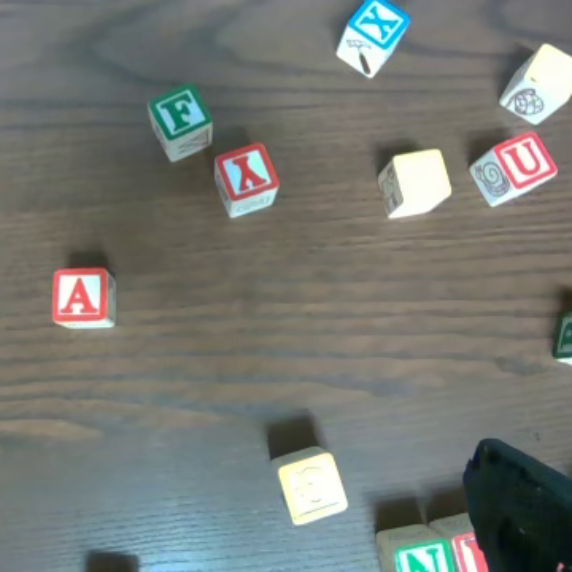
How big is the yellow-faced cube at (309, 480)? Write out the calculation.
Actual size ~ 3.4 cm
Edges: (300, 452), (322, 517)
Apparent size = sqrt((322 - 300)**2 + (517 - 452)**2) = 69 px
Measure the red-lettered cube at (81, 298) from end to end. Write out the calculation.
Actual size ~ 3.4 cm
Edges: (53, 298), (115, 298)
Apparent size = 115 - 53 = 62 px
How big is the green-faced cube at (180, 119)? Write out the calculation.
Actual size ~ 3.9 cm
Edges: (168, 94), (195, 152)
Apparent size = sqrt((195 - 168)**2 + (152 - 94)**2) = 64 px
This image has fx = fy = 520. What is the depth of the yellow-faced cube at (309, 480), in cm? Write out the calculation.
Depth = focal length * actual size / apparent size = 520 * 3.4 / 69 = 25.6 cm
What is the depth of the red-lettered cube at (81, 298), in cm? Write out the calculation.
Depth = focal length * actual size / apparent size = 520 * 3.4 / 62 = 28.5 cm
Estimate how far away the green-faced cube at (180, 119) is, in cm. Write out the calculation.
Depth = focal length * actual size / apparent size = 520 * 3.9 / 64 = 31.7 cm
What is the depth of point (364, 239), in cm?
32.7
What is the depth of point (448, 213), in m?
0.330
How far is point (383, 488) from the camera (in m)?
0.300
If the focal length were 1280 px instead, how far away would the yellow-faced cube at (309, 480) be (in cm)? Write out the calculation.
Depth = focal length * actual size / apparent size = 1280 * 3.4 / 69 = 63.1 cm
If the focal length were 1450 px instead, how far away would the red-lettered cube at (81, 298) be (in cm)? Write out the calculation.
Depth = focal length * actual size / apparent size = 1450 * 3.4 / 62 = 79.5 cm
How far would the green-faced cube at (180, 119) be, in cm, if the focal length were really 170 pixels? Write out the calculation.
Depth = focal length * actual size / apparent size = 170 * 3.9 / 64 = 10.4 cm
